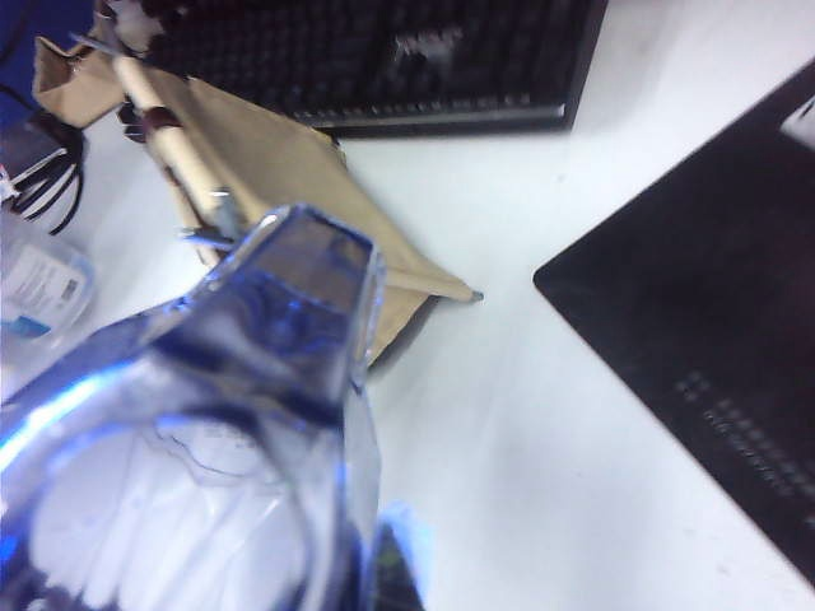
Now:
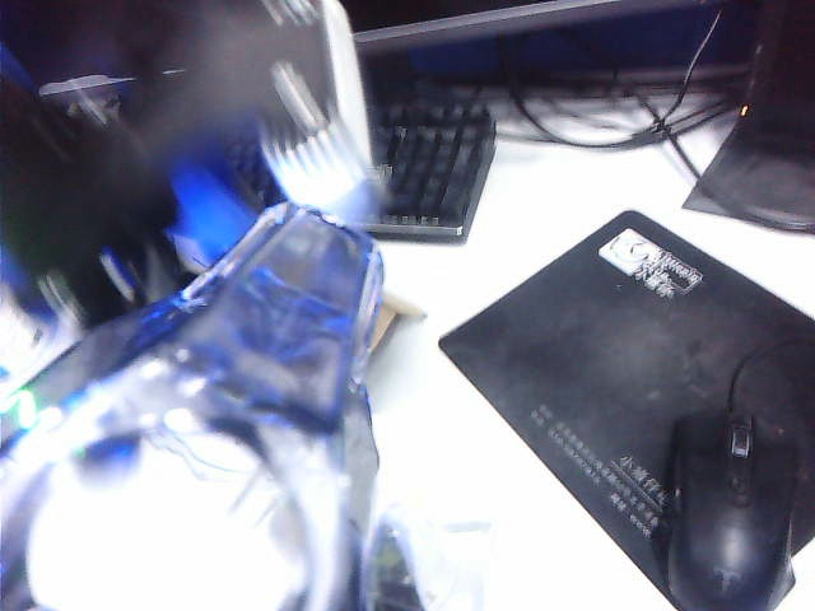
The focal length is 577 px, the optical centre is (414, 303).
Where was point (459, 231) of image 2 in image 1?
[560, 110]
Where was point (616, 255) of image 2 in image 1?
[811, 129]
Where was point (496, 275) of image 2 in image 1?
[616, 174]
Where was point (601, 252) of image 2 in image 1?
[786, 126]
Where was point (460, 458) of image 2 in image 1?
[567, 447]
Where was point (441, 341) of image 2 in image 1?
[537, 277]
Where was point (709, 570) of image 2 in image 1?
out of view
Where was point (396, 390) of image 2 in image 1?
[476, 345]
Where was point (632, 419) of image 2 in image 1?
out of view
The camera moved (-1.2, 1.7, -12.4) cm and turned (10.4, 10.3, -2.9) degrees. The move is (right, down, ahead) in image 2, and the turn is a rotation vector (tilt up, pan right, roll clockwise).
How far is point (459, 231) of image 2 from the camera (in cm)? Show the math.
Match in image 1: (560, 110)
Lens distortion: small
Corrected for the turn = (560, 110) rotated by (-10.4, -10.3, 2.9) degrees = (456, 229)
Disparity in x = 456 − 459 = -3 px, too small to triangulate
Estimated depth ≈ 48.4 cm
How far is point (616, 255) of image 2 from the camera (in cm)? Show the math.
Match in image 1: (811, 129)
Lens distortion: small
Corrected for the turn = (811, 129) rotated by (-10.4, -10.3, 2.9) degrees = (669, 265)
Disparity in x = 669 − 616 = 53 px
Pixels from centre = 669 − 414 = 255 px
Depth = (focal length × move right − pixels from centre × move ahead) / disparity = (577 × (-1.2) − 255 × (-12.4)) / 53 = (-692.4 − (-3162)) / 53 = 2469.6 / 53 = 46.6 cm
